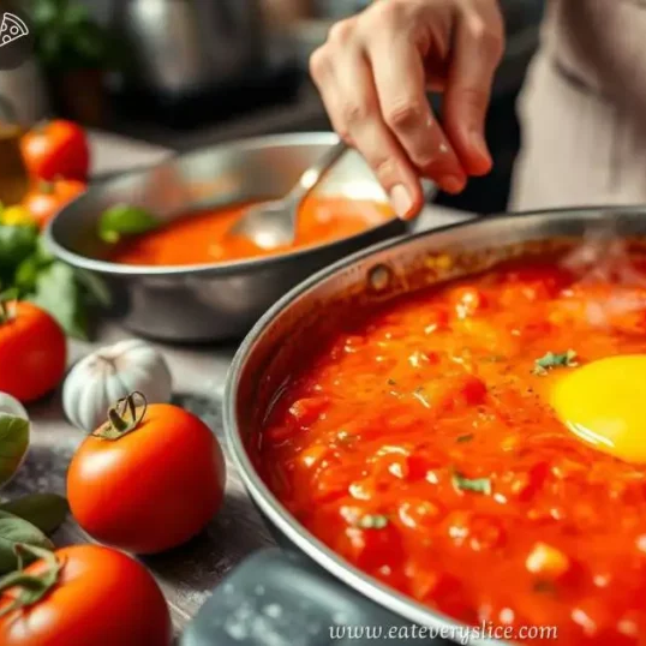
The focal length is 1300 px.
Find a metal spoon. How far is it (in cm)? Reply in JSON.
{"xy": [286, 208], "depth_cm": 82.3}
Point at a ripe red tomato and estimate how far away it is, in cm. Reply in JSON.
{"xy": [147, 479], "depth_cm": 57.6}
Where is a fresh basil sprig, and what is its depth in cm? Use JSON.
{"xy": [35, 270], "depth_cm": 78.8}
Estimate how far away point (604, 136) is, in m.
0.900
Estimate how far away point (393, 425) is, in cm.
60.8
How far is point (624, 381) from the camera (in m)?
0.628
